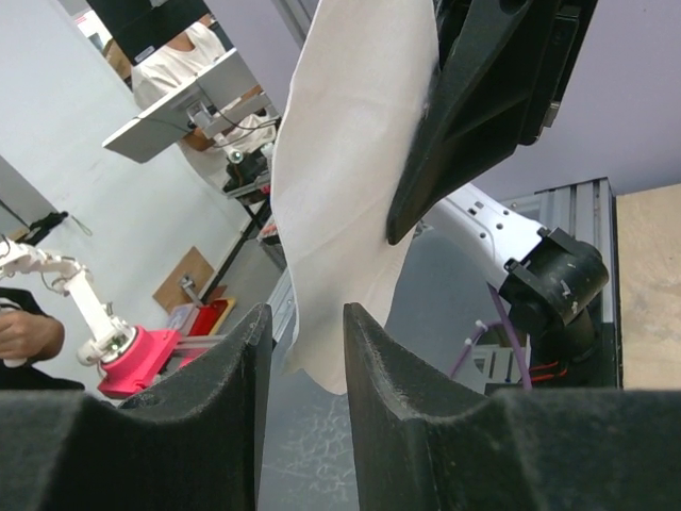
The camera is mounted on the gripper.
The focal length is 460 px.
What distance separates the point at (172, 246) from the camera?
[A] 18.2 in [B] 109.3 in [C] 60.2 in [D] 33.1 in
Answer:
[B]
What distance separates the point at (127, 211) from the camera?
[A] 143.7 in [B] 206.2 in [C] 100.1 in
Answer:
[C]
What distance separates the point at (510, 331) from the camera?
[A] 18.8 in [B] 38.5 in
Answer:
[A]
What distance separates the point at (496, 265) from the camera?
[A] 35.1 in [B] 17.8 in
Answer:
[B]
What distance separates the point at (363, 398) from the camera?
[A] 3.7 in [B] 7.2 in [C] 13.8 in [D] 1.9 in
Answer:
[A]
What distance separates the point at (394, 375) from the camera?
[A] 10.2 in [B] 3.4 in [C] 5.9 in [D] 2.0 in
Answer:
[B]
